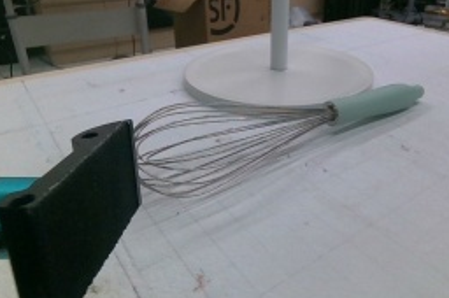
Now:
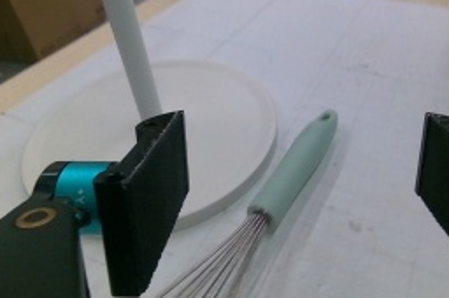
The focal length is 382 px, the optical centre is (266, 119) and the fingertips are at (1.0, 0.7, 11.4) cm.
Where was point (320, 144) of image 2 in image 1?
[398, 96]
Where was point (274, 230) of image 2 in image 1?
[337, 133]
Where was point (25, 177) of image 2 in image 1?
[186, 75]
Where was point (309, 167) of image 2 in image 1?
[385, 105]
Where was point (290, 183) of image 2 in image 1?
[361, 104]
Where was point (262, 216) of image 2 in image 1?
[331, 111]
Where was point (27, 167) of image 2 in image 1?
[188, 71]
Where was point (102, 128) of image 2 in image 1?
[243, 65]
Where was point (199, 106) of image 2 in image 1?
[314, 69]
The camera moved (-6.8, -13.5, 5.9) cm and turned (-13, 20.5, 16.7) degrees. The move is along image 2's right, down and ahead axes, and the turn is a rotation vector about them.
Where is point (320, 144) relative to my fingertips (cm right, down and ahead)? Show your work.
In image 1: (398, 96)
Lens distortion: small
Corrected for the turn = (398, 96) rotated by (13, -20.5, -16.7) degrees = (236, -8)
Parallax in y = -8 - 144 = -152 px
Pixels from centre = -8 - 119 = -127 px
Depth = (focal length * move down - pixels from centre * move ahead) / parallax = (382 * (-13.5) - (-127) * 5.9) / (-152) = (-5157 - (-749.3)) / (-152) = -4407.7 / (-152) = 29.0 cm
Right of the camera = (x - centre x) * depth / focal length = (320 - 266) * 29.0 / 382 = 4.1 cm
Down from the camera = (y - centre y) * depth / focal length = (144 - 119) * 29.0 / 382 = 1.9 cm
Offset = (right, down, depth) - fingertips = (4.1, 1.9, 29.0) - (1.0, 0.7, 11.4) = (3.1, 1.2, 17.6) cm
Between the fingers? no
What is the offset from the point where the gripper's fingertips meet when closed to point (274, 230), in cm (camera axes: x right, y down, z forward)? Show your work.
In image 1: (337, 133)
Lens distortion: small
Corrected for the turn = (337, 133) rotated by (13, -20.5, -16.7) degrees = (188, 45)
Parallax in y = 45 - 230 = -185 px
Pixels from centre = 45 - 119 = -74 px
Depth = (focal length * move down - pixels from centre * move ahead) / parallax = (382 * (-13.5) - (-74) * 5.9) / (-185) = (-5157 - (-436.6)) / (-185) = -4720.4 / (-185) = 25.5 cm
Right of the camera = (x - centre x) * depth / focal length = (274 - 266) * 25.5 / 382 = 0.5 cm
Down from the camera = (y - centre y) * depth / focal length = (230 - 119) * 25.5 / 382 = 7.4 cm
Offset = (right, down, depth) - fingertips = (0.5, 7.4, 25.5) - (1.0, 0.7, 11.4) = (-0.5, 6.7, 14.1) cm
Between the fingers? no
